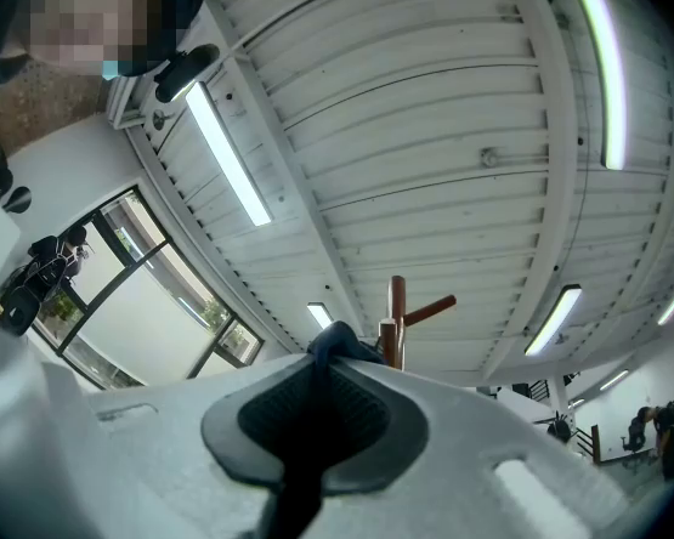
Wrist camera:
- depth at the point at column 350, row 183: 53.4 in
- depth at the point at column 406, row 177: 47.8 in
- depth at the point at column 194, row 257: 87.1 in
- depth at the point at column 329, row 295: 92.3 in
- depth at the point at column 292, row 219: 67.5 in
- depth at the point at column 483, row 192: 42.9 in
